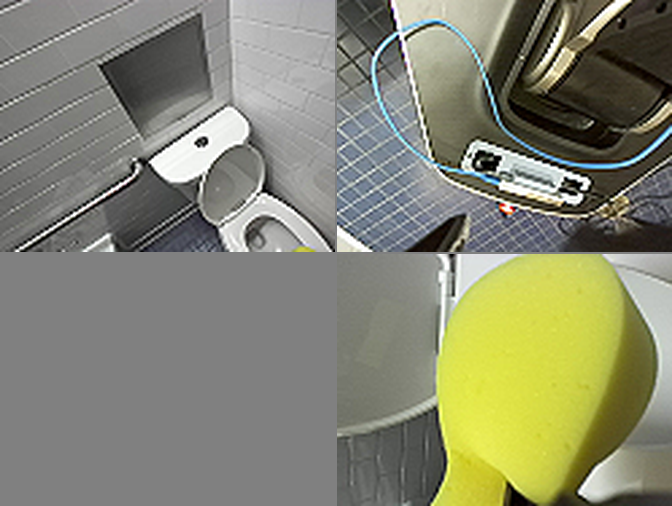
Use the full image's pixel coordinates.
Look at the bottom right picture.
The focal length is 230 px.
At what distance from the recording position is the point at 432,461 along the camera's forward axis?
90.0 cm

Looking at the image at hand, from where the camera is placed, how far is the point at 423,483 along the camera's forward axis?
0.90 meters

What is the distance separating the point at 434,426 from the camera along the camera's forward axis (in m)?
0.86

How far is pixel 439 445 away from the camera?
0.90m

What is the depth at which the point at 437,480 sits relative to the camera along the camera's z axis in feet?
3.07

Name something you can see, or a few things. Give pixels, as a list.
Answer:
- soft bright yellow sponge (542, 381)

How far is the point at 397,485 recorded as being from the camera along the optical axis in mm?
837

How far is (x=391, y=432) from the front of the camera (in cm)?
76.9
